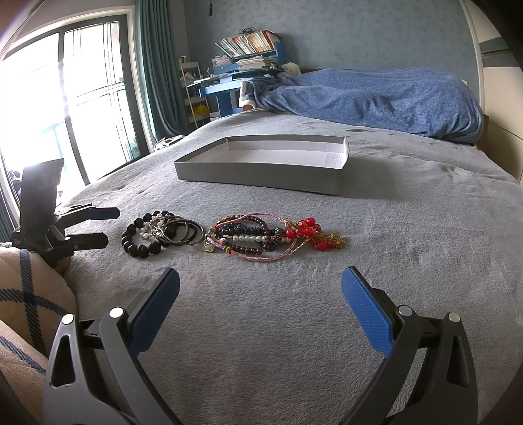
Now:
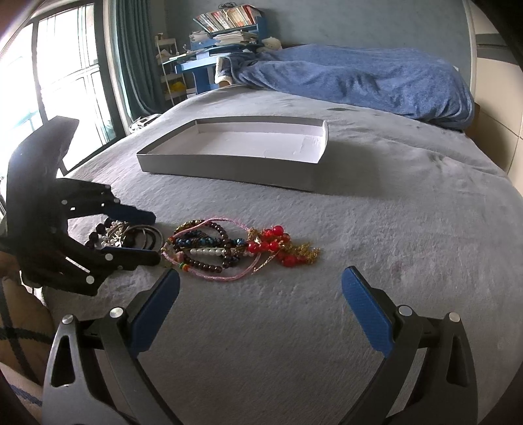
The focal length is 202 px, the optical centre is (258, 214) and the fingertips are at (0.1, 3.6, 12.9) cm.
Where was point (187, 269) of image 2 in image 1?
[230, 251]
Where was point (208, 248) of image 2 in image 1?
[249, 236]
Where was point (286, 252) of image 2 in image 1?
[318, 239]
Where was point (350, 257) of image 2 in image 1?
[373, 243]
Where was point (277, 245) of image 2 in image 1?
[312, 231]
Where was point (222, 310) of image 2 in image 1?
[264, 283]
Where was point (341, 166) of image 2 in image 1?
[360, 177]
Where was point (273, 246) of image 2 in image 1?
[308, 231]
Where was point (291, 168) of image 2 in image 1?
[318, 175]
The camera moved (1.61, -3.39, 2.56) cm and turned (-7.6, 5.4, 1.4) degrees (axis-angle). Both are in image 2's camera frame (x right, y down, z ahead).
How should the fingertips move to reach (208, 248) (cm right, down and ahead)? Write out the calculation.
Match in image 1: (249, 236)
Lens distortion: small
Corrected for the turn = (249, 236) rotated by (7.6, -5.4, -1.4) degrees = (230, 210)
Shift in y = 210 - 248 = -38 px
Pixels from centre = 210 - 214 = -4 px
Depth = (focal length × move down - pixels from centre × move ahead) / shift = (202 × (-3.39) - (-4) × 2.56) / (-38) = (-684.78 - (-10.24)) / (-38) = -674.54 / (-38) = 17.8 cm
Right of the camera ≈ -4.6 cm
Down from the camera ≈ 3.1 cm
From the fingertips = (right, down, depth) - fingertips = (-4.6, 3.1, 17.8) - (0.1, 3.6, 12.9) = (-4.7, -0.5, 4.9) cm
Would the fingertips close on that exact spot? no
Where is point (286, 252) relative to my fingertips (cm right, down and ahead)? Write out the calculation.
Match in image 1: (318, 239)
Lens distortion: small
Corrected for the turn = (318, 239) rotated by (7.6, -5.4, -1.4) degrees = (298, 211)
Shift in y = 211 - 252 = -41 px
Pixels from centre = 211 - 214 = -3 px
Depth = (focal length × move down - pixels from centre × move ahead) / shift = (202 × (-3.39) - (-3) × 2.56) / (-41) = (-684.78 - (-7.68)) / (-41) = -677.1 / (-41) = 16.5 cm
Right of the camera = (x - centre x) × depth / focal length = (286 - 258) × 16.5 / 202 = 2.3 cm
Down from the camera = (y - centre y) × depth / focal length = (252 - 214) × 16.5 / 202 = 3.1 cm
From the fingertips = (right, down, depth) - fingertips = (2.3, 3.1, 16.5) - (0.1, 3.6, 12.9) = (2.2, -0.5, 3.6) cm
Would the fingertips close on that exact spot? no
